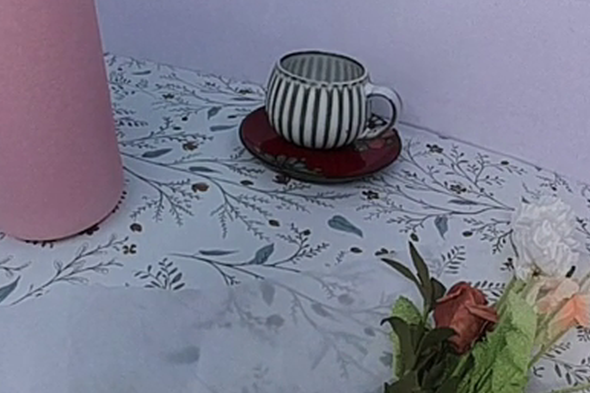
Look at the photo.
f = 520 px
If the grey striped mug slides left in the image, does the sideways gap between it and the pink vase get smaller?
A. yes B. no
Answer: A.
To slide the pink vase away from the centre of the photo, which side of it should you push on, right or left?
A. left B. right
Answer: B.
